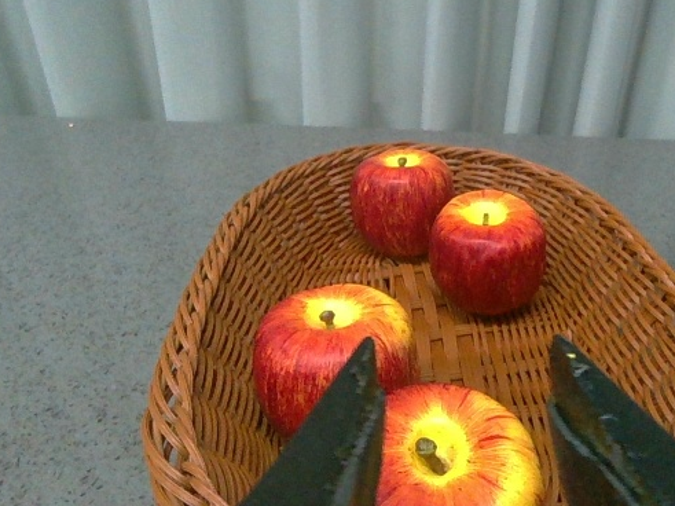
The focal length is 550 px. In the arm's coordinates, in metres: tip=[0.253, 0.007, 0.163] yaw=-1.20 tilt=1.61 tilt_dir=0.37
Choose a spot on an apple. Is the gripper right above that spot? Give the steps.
Apple: at (451, 459)
Where the gripper would land: below the picture
Gap right in the picture ~ 0.010 m
Gap up in the picture ~ 0.040 m
Picture right, in the arm's axes = (cos(yaw), sin(yaw)) = (cos(-1.20), sin(-1.20)) = (0.362, -0.932)
Picture up, in the arm's axes = (-sin(yaw), cos(yaw)) = (0.932, 0.362)
Move = gap right * picture right + gap up * picture up = 0.010 * (0.362, -0.932) + 0.040 * (0.932, 0.362) = (0.041, 0.005) m
Target = tip + move = (0.253, 0.007) + (0.041, 0.005) = (0.294, 0.012) m
Length of the move = sqrt(0.041**2 + 0.005**2) = 0.041 m
Lined up (within 0.02 m)? 0.041 >= 0.02, so no
